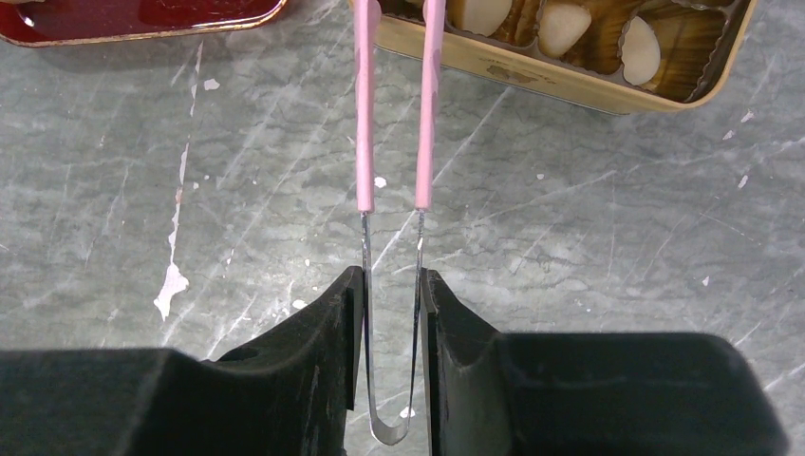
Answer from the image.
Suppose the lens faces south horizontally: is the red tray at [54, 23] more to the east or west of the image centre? east
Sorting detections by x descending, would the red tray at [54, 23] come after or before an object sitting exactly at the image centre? after
